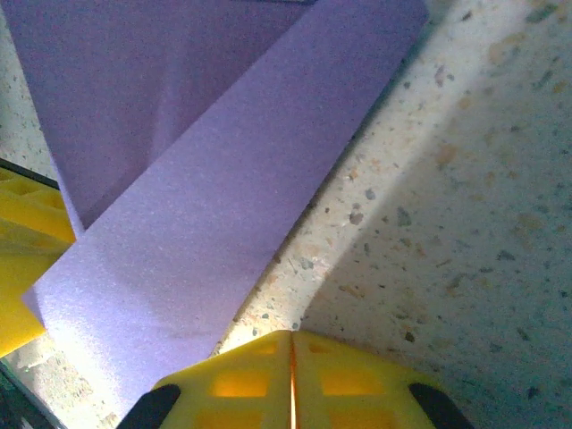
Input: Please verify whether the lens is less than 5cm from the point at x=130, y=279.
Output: No.
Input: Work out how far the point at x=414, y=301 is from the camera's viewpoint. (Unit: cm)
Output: Approx. 7.0cm.
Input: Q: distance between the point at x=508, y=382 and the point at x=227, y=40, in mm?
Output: Approx. 87mm.
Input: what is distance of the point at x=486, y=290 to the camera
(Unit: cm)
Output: Approx. 6.1cm.
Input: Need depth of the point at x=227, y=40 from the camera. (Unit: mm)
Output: Approx. 74mm.
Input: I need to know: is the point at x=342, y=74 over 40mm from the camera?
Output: Yes.
